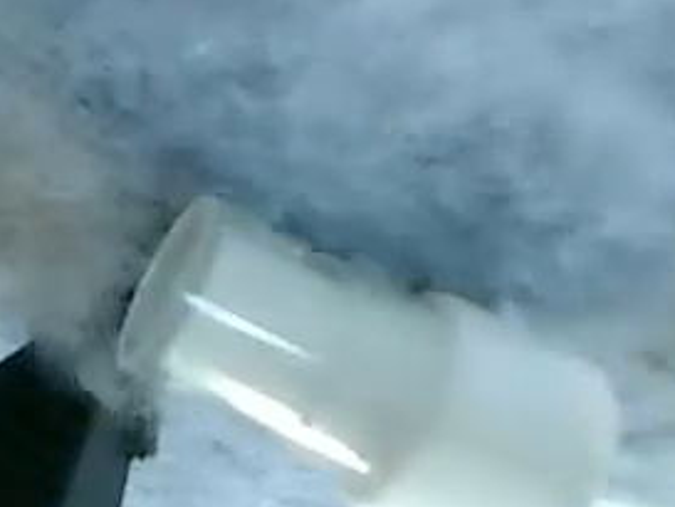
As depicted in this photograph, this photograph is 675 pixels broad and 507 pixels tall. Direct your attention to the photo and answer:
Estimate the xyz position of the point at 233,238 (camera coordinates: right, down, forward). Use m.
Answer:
(-0.009, -0.001, 0.101)

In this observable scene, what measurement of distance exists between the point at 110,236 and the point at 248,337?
17 mm

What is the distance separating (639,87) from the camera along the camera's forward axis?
0.263 ft

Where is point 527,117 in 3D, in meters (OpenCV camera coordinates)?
(0.014, -0.010, 0.084)

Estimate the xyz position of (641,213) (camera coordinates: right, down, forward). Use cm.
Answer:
(2.3, -0.3, 9.1)

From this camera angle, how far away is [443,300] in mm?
105

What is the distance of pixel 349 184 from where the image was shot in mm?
94

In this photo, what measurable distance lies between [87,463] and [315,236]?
0.105ft

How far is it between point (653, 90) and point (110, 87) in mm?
41

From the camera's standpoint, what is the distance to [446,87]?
0.273 ft

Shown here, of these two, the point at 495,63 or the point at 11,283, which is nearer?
the point at 495,63

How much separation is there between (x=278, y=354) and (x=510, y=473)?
0.023 metres

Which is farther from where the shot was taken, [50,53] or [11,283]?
[11,283]

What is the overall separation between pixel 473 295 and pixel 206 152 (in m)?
0.028

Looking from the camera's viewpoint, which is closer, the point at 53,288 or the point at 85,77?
the point at 85,77

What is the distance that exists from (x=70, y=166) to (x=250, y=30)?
26mm

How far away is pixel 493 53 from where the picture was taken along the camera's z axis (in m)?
0.080

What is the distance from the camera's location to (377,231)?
9.9 centimetres

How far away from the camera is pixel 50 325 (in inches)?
4.72

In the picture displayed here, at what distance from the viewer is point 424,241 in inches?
3.89

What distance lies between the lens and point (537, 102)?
0.273 feet
